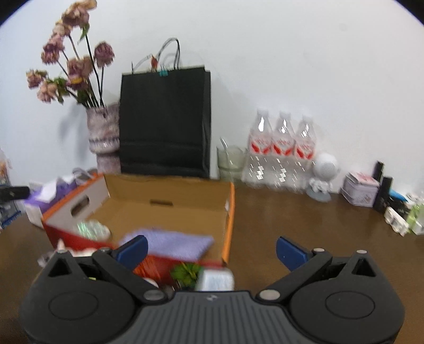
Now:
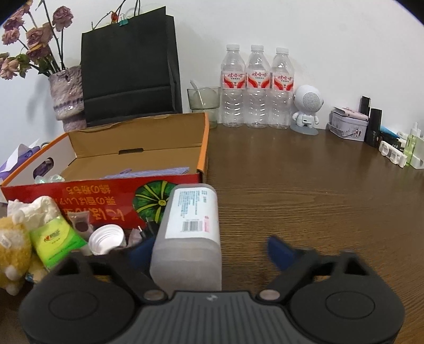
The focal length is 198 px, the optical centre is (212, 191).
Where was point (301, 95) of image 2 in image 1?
[319, 164]
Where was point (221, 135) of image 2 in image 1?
[243, 194]
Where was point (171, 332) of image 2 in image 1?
on the gripper
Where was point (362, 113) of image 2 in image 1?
[374, 179]
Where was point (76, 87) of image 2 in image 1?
[113, 126]
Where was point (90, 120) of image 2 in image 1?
[124, 161]
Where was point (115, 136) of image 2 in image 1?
[148, 188]
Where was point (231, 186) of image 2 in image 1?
[245, 257]
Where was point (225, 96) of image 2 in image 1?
[250, 159]
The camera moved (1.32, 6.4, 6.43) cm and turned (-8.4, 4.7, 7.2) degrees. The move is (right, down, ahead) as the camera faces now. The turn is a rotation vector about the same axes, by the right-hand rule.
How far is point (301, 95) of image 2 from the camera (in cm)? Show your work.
In image 1: (319, 164)
Lens distortion: too large to triangulate
Depth ≈ 42.2 cm
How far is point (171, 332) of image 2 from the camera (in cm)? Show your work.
In image 1: it moves with the camera, so can't triangulate
Depth ≈ 4.0 cm
